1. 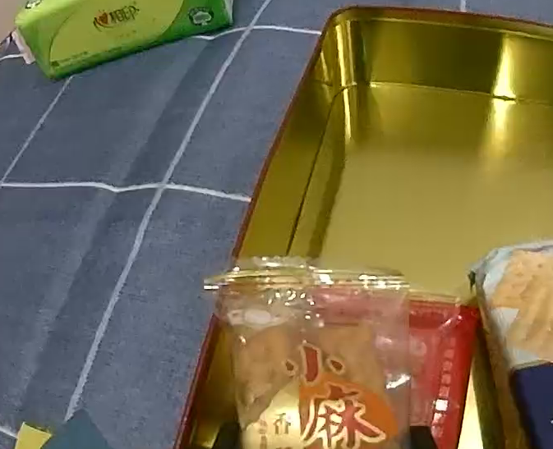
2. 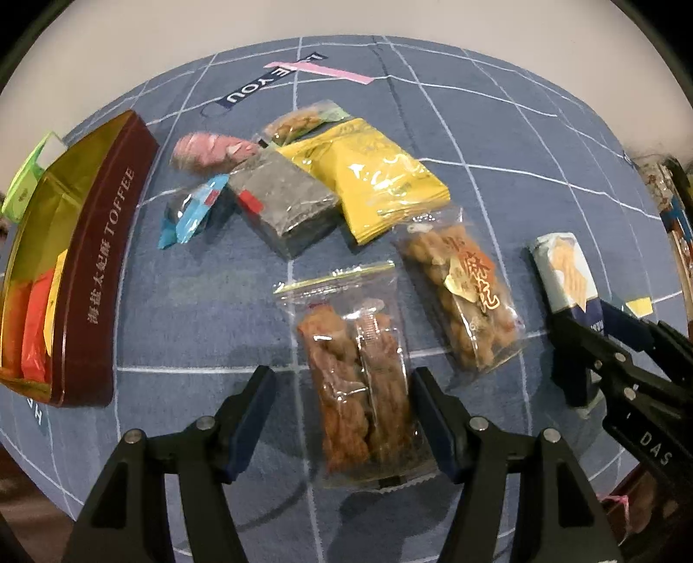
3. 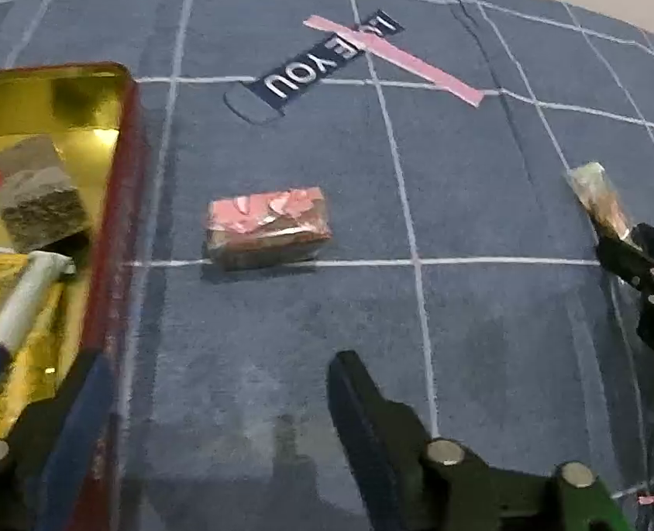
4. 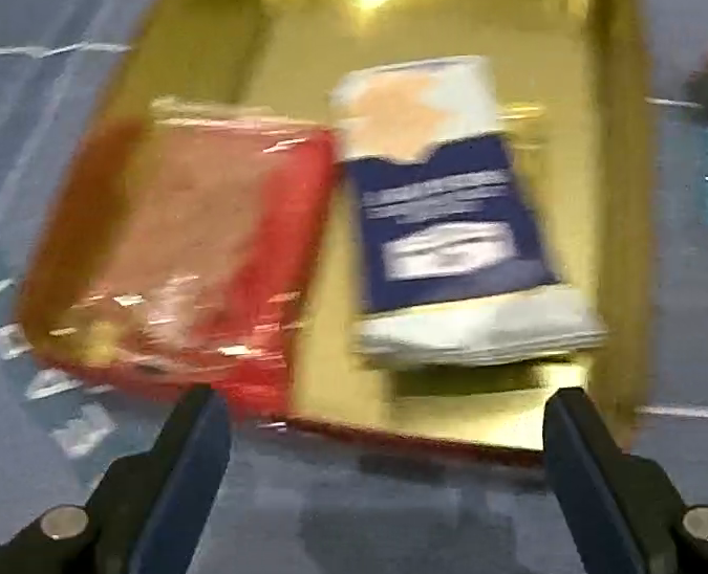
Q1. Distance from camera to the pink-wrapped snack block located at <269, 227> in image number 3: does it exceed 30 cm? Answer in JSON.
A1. {"answer": false}

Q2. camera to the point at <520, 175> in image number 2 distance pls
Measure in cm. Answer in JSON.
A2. {"answer_cm": 16.3}

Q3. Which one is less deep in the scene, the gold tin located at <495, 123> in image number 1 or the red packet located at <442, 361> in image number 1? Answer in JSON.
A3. {"answer": "red packet"}

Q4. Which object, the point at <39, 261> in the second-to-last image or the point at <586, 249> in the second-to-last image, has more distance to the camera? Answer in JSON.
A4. {"answer": "point at <586, 249> in the second-to-last image"}

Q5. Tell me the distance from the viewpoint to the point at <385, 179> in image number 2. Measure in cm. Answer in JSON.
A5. {"answer_cm": 13.4}

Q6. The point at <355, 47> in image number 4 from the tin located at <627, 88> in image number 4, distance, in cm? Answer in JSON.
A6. {"answer_cm": 11.6}

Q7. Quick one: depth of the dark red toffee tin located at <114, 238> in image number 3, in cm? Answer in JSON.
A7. {"answer_cm": 16.4}

